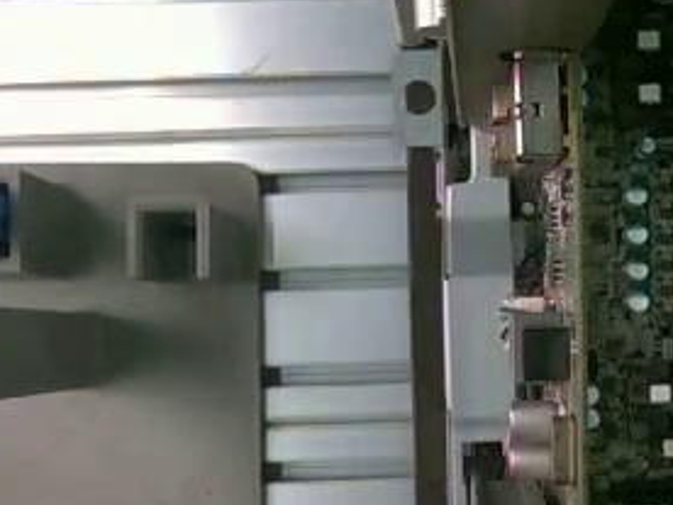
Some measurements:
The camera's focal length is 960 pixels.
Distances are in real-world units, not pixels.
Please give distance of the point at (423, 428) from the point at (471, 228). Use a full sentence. Taking depth into account, the point at (423, 428) and the point at (471, 228) are 15.5 cm apart.
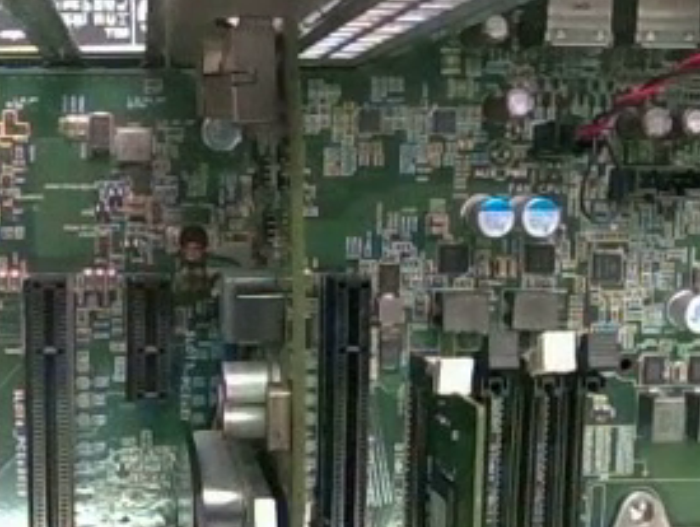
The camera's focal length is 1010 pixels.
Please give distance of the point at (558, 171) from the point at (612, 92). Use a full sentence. Taking depth into account, the point at (558, 171) and the point at (612, 92) are 2.0 cm apart.
